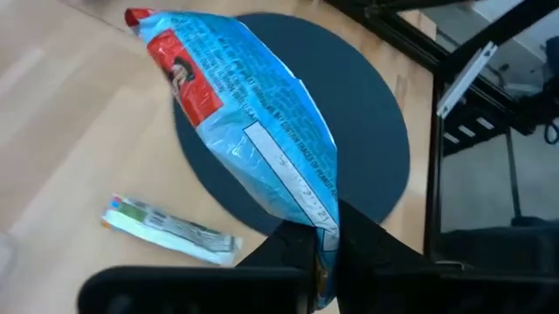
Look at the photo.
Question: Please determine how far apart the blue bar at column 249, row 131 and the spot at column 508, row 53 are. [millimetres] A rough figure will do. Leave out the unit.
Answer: 3380

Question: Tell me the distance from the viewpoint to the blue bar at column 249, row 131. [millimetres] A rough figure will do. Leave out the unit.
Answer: 81

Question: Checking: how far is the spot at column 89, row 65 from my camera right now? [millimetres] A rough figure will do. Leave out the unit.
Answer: 326

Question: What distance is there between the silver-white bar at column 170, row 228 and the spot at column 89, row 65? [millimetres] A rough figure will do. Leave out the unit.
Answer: 217

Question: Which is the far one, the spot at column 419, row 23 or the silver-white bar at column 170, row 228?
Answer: spot at column 419, row 23

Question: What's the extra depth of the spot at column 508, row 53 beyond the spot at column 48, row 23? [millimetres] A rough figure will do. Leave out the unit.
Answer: 2235

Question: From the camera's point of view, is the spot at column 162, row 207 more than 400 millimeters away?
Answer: No.

